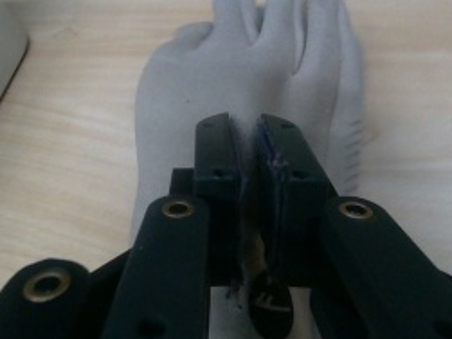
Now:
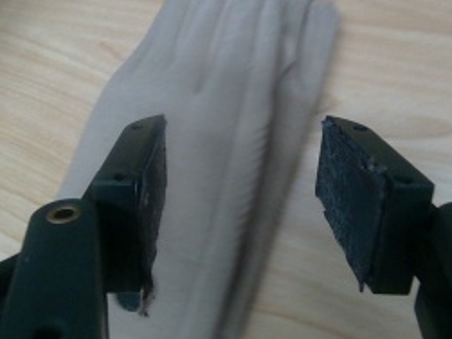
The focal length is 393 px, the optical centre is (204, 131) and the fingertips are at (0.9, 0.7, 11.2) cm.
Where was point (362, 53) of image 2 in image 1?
[392, 78]
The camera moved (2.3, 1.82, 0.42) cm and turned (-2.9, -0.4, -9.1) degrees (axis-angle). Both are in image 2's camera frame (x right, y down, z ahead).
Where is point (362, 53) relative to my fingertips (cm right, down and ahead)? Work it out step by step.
In image 1: (392, 78)
Lens distortion: small
Corrected for the turn = (392, 78) rotated by (2.9, 0.4, 9.1) degrees = (404, 88)
Shift in x = 404 − 362 = 42 px
Pixels from centre = 404 − 204 = 200 px
Depth = (focal length × move right − pixels from centre × move ahead) ÷ shift = (393 × 2.3 − 200 × 0.42) ÷ 42 = (903.9 − 84) ÷ 42 = 819.9 ÷ 42 = 19.5 cm
Right of the camera = (x − centre x) × depth ÷ focal length = (362 − 204) × 19.5 ÷ 393 = 7.8 cm
Down from the camera = (y − centre y) × depth ÷ focal length = (53 − 131) × 19.5 ÷ 393 = -3.9 cm
Offset = (right, down, depth) − fingertips = (7.8, -3.9, 19.5) − (0.9, 0.7, 11.2) = (6.9, -4.6, 8.3) cm
If I closed now, would that point be between the fingertips? no
